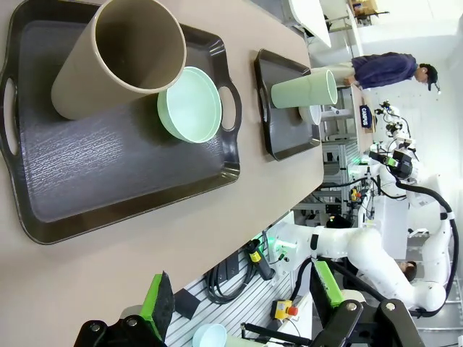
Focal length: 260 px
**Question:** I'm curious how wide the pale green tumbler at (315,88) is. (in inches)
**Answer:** Looks like 2.9 inches.

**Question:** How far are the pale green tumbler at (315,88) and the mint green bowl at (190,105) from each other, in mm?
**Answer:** Estimated: 337 millimetres.

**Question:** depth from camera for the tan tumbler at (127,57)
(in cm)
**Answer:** Estimated at 23.8 centimetres.

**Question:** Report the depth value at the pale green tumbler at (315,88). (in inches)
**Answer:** The pale green tumbler at (315,88) sits about 22.7 inches away.

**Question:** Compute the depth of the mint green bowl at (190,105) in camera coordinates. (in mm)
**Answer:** That's 392 millimetres.

